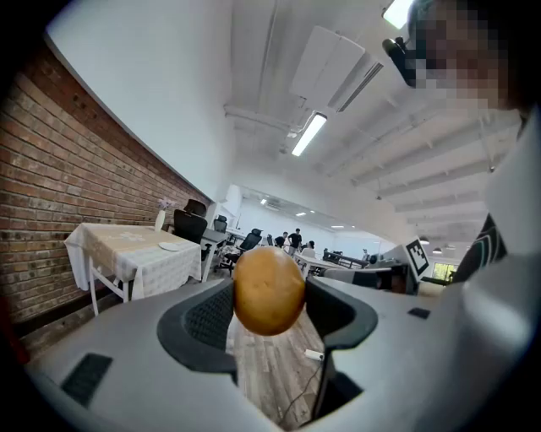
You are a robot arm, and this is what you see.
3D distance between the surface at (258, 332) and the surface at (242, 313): 2.2 centimetres
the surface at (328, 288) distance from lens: 6.9 centimetres
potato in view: true
